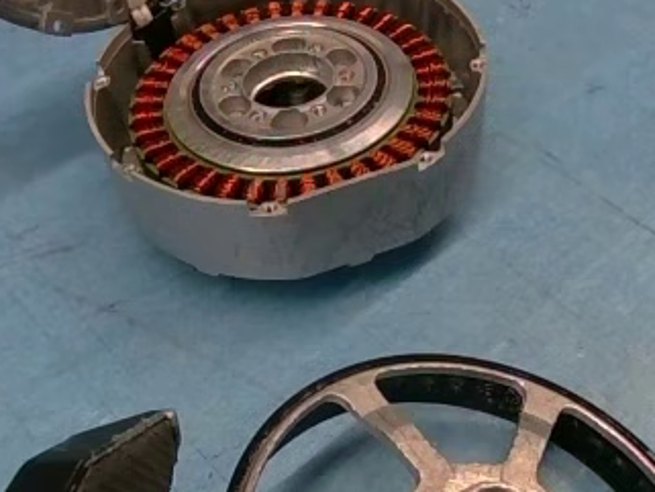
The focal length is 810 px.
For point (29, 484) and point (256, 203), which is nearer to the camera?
point (29, 484)

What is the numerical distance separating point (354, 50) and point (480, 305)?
0.070m

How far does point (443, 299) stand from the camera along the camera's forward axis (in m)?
0.189

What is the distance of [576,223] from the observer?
0.204m

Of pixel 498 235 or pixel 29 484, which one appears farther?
pixel 498 235

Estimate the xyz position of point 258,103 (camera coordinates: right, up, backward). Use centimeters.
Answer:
(-1.6, 3.3, -19.6)

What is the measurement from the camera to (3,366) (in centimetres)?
18.9

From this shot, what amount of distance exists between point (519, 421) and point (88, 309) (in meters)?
0.109

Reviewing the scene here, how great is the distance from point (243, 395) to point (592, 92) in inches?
5.37

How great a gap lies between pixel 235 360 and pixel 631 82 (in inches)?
5.63

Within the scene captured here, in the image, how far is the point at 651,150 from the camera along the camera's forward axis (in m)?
0.219

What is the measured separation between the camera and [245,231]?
17.2 cm

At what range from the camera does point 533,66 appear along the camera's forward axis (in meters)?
0.245

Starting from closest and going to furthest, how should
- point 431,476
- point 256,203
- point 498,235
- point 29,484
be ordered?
point 29,484, point 431,476, point 256,203, point 498,235

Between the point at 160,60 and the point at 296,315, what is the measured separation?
0.076 metres

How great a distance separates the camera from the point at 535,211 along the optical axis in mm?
208

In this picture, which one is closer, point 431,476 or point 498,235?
point 431,476

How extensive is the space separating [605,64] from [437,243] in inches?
3.47

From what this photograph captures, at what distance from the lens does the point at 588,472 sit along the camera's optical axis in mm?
143

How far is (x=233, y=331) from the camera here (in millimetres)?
188

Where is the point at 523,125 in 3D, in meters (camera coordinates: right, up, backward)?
(0.055, 0.033, -0.229)

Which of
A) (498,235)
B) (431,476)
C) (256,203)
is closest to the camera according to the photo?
(431,476)

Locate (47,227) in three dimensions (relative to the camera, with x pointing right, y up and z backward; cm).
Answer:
(-7.3, 0.4, -21.7)
